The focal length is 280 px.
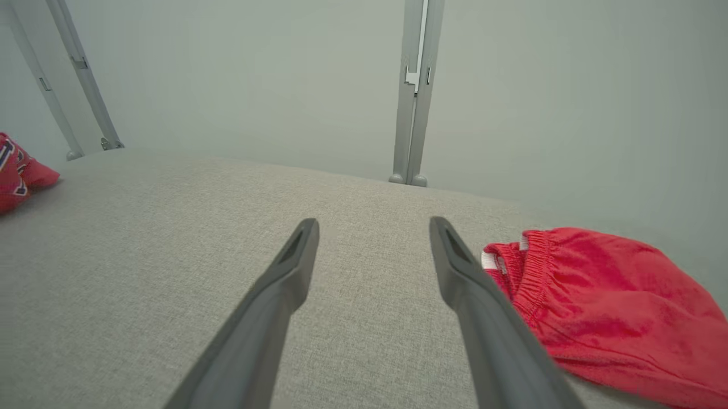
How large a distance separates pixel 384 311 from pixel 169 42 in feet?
2.667

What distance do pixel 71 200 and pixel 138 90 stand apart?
1.806ft

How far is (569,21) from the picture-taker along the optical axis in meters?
0.431

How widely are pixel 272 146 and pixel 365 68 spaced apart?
0.315 metres

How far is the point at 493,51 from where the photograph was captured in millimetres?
490

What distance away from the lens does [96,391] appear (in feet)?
0.562

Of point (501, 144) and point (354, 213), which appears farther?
point (501, 144)

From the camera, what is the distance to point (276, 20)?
1.889 feet

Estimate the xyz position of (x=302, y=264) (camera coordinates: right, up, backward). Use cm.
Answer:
(-1.9, -1.9, -8.7)

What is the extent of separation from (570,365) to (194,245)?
330 millimetres

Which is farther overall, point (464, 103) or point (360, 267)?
point (464, 103)

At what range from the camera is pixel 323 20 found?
21.79 inches

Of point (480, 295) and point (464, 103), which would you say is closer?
point (480, 295)

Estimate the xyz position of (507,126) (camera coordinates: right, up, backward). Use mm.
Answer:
(280, 148, -546)

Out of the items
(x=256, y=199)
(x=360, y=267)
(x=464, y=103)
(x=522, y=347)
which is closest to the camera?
(x=522, y=347)

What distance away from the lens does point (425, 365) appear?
190 mm

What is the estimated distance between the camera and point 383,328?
0.213 metres

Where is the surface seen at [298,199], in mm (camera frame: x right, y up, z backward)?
(-83, 5, -361)

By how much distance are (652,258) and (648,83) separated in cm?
37.4

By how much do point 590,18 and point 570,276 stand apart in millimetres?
435

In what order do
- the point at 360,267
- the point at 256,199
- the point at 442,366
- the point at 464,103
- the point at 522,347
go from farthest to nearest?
the point at 464,103 → the point at 256,199 → the point at 360,267 → the point at 442,366 → the point at 522,347

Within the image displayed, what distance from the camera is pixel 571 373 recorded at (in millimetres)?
184

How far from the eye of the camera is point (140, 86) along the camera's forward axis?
74.5 cm
